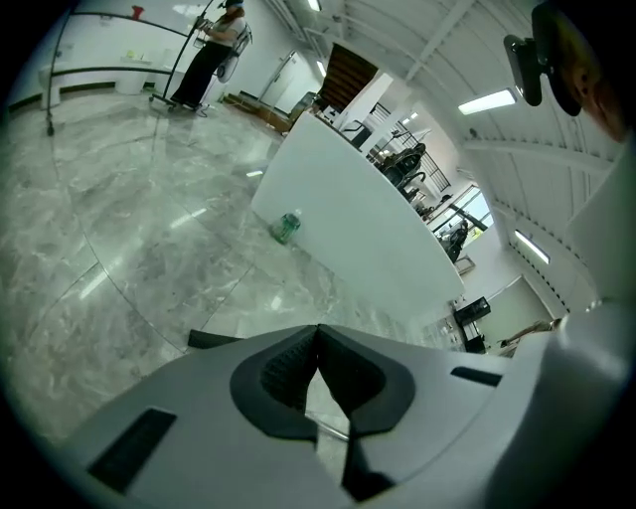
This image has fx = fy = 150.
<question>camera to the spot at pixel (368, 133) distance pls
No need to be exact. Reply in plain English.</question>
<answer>Somewhere near 3.07 meters.</answer>
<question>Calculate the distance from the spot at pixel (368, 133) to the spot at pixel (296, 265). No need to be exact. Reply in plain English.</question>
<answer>It's about 4.03 meters.</answer>
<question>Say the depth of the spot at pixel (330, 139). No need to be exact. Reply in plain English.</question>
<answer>Close to 0.54 meters.</answer>
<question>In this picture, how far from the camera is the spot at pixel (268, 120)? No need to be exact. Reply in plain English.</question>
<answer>Roughly 2.92 meters from the viewpoint.</answer>
